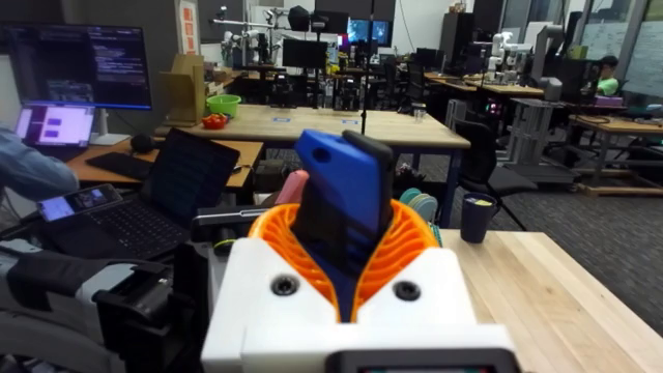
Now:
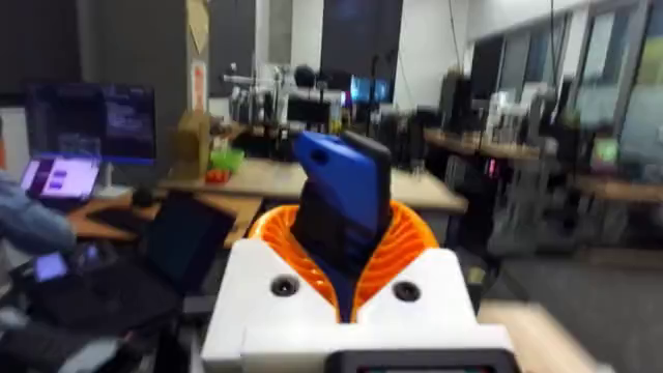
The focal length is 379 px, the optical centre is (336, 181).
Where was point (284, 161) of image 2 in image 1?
[282, 107]
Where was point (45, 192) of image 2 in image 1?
[41, 140]
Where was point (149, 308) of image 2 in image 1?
[159, 243]
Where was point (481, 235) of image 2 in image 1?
[483, 170]
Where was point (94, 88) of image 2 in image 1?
[79, 31]
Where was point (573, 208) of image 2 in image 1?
[574, 145]
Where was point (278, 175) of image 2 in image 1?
[277, 120]
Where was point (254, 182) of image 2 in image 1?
[253, 127]
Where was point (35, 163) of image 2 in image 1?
[27, 111]
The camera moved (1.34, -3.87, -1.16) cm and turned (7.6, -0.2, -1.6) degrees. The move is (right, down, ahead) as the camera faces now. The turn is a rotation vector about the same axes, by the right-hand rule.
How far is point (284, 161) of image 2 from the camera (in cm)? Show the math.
Match in image 1: (282, 107)
Lens distortion: small
Corrected for the turn = (282, 107) rotated by (-7.6, 0.2, 1.6) degrees = (286, 157)
Disparity in y = 157 - 161 = -4 px, too small to triangulate
Estimated depth: about 287.7 cm
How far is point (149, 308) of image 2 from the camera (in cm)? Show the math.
Match in image 1: (159, 243)
Lens distortion: small
Corrected for the turn = (159, 243) rotated by (-7.6, 0.2, 1.6) degrees = (153, 291)
Disparity in y = 291 - 308 = -17 px
Pixels from centre = 291 - 181 = 110 px
Depth = (focal length * move down - pixels from centre * move ahead) / disparity = (379 * (-3.87) - 110 * (-1.16)) / (-17) = (-1466.73 - (-127.6)) / (-17) = -1339.13 / (-17) = 78.8 cm
